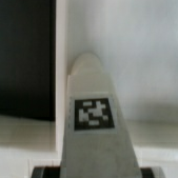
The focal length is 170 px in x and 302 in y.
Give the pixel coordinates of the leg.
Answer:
[94,122]

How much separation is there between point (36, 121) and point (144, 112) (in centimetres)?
10.2

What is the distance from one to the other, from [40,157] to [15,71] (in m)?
0.050

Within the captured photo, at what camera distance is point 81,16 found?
138mm

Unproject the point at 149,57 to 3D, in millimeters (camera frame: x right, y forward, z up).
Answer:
(52, 147, 16)

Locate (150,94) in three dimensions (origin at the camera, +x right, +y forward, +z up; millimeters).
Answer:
(56, 154, -3)

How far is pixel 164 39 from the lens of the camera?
144 millimetres

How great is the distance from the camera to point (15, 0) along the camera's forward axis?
0.135m

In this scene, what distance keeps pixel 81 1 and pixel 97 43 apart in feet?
0.078

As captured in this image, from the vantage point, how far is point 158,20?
141mm

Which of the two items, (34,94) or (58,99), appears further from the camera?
(34,94)

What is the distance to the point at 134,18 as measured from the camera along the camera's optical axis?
140 millimetres

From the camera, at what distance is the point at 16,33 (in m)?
0.140

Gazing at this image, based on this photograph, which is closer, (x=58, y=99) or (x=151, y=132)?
(x=58, y=99)

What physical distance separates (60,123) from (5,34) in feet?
0.211

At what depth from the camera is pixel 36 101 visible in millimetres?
153

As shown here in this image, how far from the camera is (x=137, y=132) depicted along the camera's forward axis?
14.9 cm
